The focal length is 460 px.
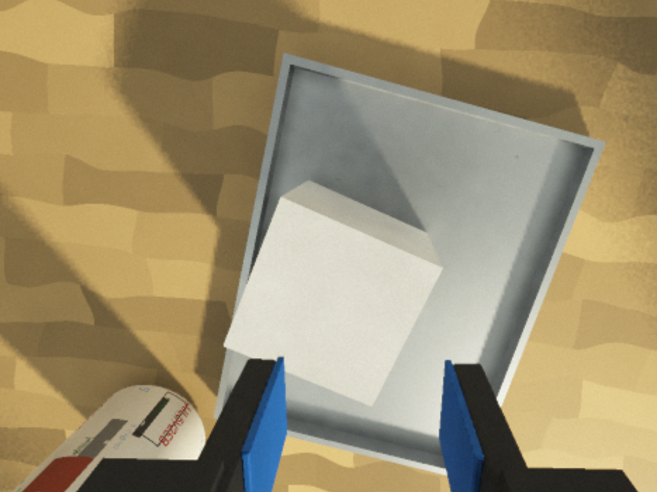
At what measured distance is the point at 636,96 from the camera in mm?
178

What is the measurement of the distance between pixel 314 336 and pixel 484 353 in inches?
3.73

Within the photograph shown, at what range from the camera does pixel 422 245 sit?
0.166m

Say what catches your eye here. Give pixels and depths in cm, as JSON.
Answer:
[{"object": "can", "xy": [48, 489], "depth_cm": 16.1}, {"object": "cube", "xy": [334, 291], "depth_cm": 15.0}, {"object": "tray", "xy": [445, 190], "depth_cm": 19.2}]

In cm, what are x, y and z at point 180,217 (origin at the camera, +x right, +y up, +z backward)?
(-6.4, 1.2, -21.1)

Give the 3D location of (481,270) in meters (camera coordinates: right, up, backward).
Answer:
(0.068, -0.011, -0.198)

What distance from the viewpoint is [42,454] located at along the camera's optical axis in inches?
9.86

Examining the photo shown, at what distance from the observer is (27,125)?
0.210 metres

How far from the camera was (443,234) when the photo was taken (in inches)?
7.73

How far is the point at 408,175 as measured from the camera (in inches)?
7.58

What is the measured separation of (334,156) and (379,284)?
0.069 metres

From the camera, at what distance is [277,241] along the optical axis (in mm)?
148

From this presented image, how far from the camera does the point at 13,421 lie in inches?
9.73

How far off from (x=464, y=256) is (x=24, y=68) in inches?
7.81

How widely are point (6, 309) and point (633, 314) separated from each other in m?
0.292
